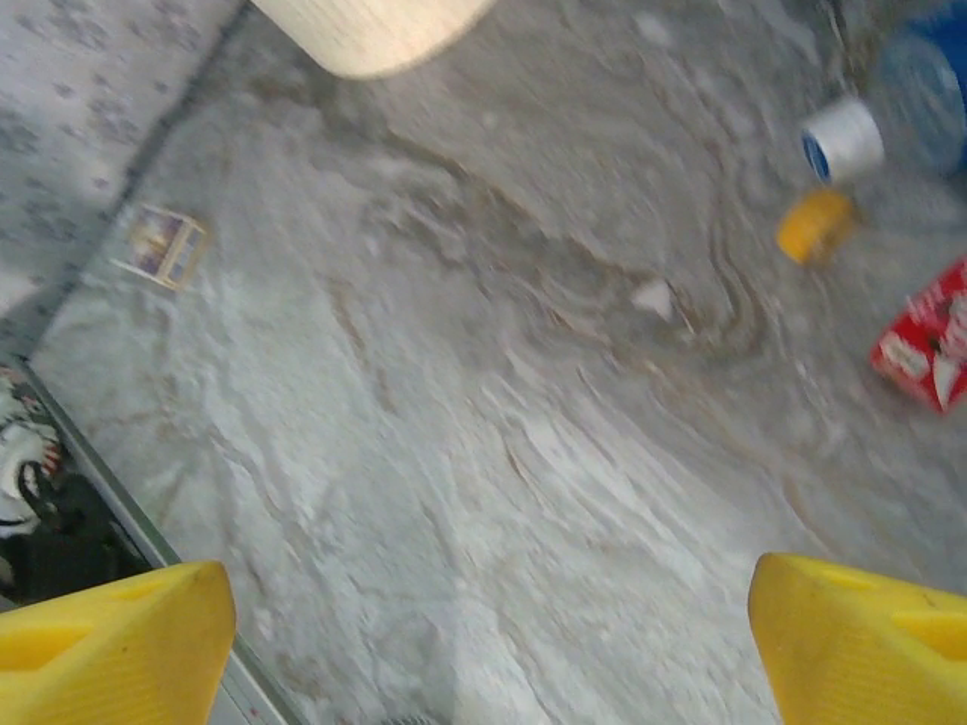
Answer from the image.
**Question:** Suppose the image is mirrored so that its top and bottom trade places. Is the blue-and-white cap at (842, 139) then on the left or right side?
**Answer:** Right

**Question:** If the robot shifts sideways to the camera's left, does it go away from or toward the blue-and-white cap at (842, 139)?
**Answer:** Away from

